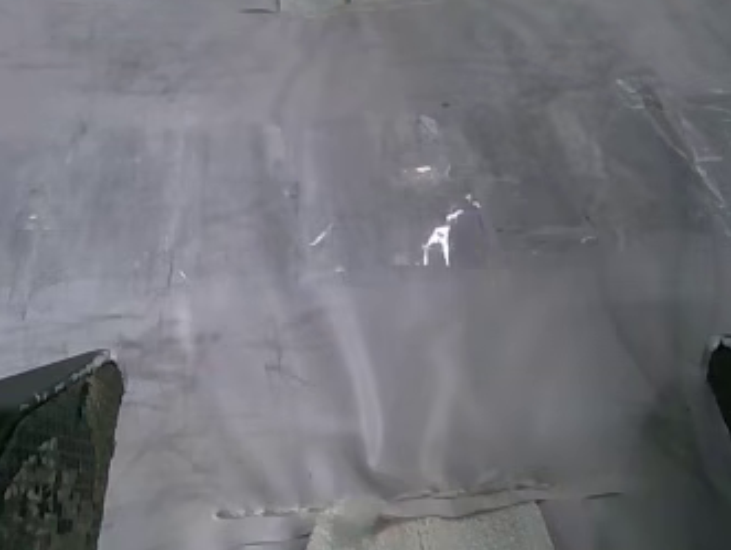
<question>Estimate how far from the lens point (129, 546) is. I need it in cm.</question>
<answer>approximately 9.3cm</answer>
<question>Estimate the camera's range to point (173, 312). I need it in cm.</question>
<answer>approximately 11.5cm</answer>
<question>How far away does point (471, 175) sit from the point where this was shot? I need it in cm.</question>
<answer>approximately 13.3cm</answer>
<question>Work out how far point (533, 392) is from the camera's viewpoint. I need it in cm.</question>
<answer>approximately 10.6cm</answer>
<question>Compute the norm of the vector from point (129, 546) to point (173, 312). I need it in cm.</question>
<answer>approximately 3.3cm</answer>
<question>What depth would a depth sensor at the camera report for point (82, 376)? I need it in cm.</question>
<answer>approximately 8.8cm</answer>
